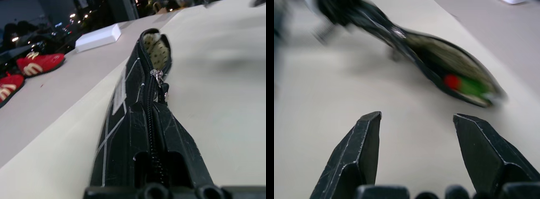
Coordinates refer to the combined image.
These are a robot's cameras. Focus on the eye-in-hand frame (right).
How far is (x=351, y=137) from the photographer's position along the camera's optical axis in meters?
0.068

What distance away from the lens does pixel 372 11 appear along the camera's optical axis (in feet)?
0.676

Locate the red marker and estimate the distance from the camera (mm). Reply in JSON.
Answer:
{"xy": [453, 81], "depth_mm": 213}

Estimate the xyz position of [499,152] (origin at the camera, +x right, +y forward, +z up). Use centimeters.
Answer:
(3.6, 6.2, -2.0)

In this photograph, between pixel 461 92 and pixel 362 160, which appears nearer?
pixel 362 160

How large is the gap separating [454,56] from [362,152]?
17.5cm

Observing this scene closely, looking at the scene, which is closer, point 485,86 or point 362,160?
point 362,160

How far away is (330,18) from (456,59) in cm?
17.9

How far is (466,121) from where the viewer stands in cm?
8.7

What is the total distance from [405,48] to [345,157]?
0.169 meters

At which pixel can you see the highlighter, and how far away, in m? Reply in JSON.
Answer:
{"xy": [475, 88], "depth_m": 0.208}

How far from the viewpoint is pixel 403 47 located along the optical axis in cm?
20.4

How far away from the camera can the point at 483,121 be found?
0.078 m

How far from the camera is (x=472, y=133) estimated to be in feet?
0.262

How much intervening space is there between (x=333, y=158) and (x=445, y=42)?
182 mm

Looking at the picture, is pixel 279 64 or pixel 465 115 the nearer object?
pixel 465 115

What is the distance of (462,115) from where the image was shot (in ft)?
0.310

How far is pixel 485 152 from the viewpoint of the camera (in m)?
0.068

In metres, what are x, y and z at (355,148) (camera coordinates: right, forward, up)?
(-0.019, 0.063, -0.019)
